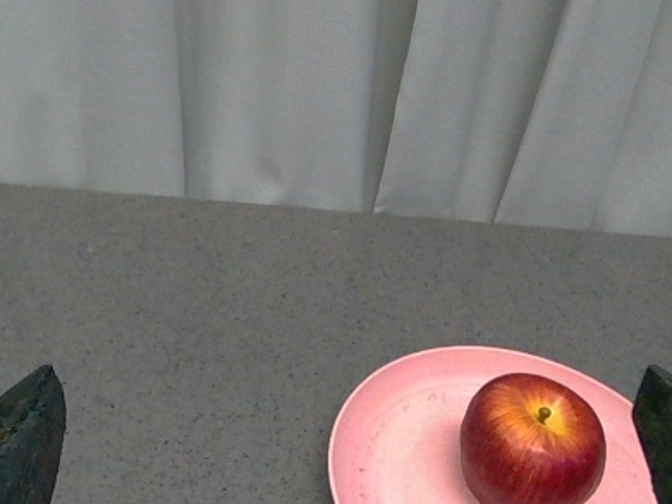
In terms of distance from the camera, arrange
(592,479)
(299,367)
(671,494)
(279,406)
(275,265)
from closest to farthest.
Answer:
1. (671,494)
2. (592,479)
3. (279,406)
4. (299,367)
5. (275,265)

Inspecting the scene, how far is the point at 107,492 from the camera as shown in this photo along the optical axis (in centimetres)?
40.7

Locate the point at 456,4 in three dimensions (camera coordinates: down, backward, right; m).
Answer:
(-0.214, -0.607, 0.103)

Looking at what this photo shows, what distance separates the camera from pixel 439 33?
24.40 inches

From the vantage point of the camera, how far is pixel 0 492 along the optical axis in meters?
0.076

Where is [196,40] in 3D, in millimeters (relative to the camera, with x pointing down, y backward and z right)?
(-202, -649, -133)

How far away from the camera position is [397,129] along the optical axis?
26.49 inches

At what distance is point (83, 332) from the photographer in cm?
53.2

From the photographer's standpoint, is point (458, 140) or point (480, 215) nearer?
point (458, 140)

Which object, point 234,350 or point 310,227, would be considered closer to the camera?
point 234,350

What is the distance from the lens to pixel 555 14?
2.048ft

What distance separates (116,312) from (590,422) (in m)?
0.367

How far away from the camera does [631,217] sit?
2.429 ft

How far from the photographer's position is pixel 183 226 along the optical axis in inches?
27.00

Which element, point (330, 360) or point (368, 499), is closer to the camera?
point (368, 499)

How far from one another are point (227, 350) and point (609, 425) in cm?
27.8

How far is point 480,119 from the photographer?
2.233 feet

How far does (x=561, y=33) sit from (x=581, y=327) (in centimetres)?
25.5

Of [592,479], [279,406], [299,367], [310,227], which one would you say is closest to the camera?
[592,479]

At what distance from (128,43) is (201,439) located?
39.3cm

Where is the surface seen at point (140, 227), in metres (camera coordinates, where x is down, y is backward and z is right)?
(-0.024, -0.675, -0.197)

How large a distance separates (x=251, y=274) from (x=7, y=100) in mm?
321

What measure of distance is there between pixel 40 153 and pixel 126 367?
328 millimetres
